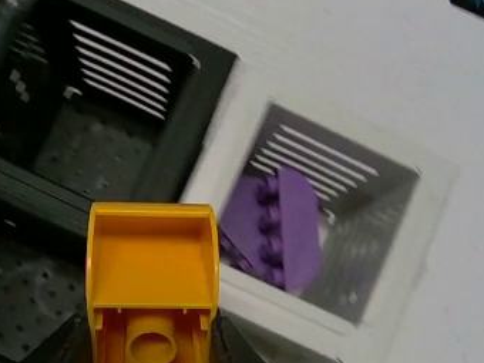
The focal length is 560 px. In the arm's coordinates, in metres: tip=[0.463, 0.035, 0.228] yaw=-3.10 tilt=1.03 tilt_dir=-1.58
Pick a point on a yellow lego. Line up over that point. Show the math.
Yellow lego: at (151, 251)
Going straight down, the gripper lands at: (152, 327)
Gap right in the picture ~ 0.000 m
Gap up in the picture ~ 0.020 m
Picture right, in the arm's axes = (cos(yaw), sin(yaw)) = (cos(-3.10), sin(-3.10)) = (-0.999, -0.042)
Picture up, in the arm's axes = (-sin(yaw), cos(yaw)) = (0.042, -0.999)
Move = gap right * picture right + gap up * picture up = 0.000 * (-0.999, -0.042) + 0.020 * (0.042, -0.999) = (0.001, -0.020) m
Goal = tip + move = (0.463, 0.035) + (0.001, -0.020) = (0.464, 0.015) m
Distance to move = sqrt(0.001**2 + (-0.020)**2) = 0.02002 m
Lined up before the move (within 0.02 m)? 0.02002 >= 0.02, so no
